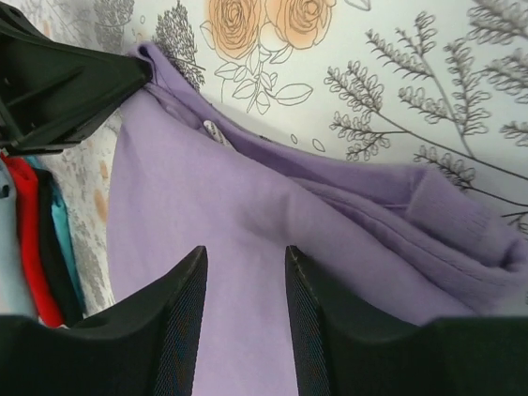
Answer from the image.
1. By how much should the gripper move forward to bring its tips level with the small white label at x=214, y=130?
7.7 cm
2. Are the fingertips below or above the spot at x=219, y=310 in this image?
above
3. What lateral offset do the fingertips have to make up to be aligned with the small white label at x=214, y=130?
left: 1.8 cm
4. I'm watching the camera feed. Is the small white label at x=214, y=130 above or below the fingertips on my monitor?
above
